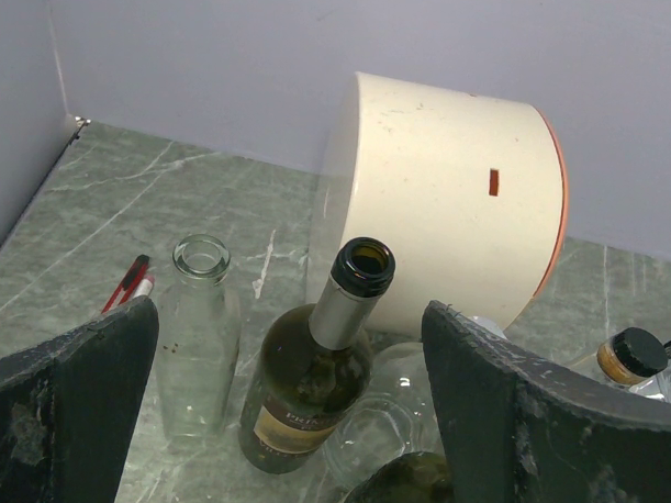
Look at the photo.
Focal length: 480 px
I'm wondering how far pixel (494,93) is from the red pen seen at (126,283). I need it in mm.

477mm

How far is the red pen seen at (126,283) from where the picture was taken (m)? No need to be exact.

0.49m

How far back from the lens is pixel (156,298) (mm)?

497mm

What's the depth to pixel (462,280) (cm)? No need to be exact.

38cm

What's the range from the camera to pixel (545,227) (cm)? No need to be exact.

37cm

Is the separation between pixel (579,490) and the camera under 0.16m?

yes

